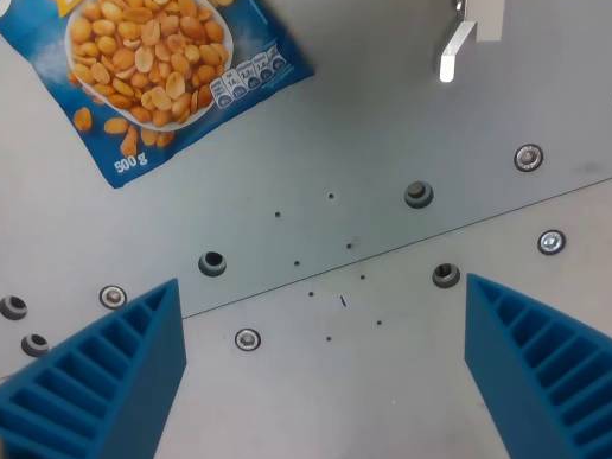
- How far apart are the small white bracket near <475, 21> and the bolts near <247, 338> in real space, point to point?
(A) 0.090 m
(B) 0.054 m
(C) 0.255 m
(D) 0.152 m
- C
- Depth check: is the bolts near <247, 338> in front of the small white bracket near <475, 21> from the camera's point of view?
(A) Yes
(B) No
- B
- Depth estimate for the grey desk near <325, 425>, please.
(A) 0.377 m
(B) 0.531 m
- B
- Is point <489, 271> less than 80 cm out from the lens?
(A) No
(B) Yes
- B
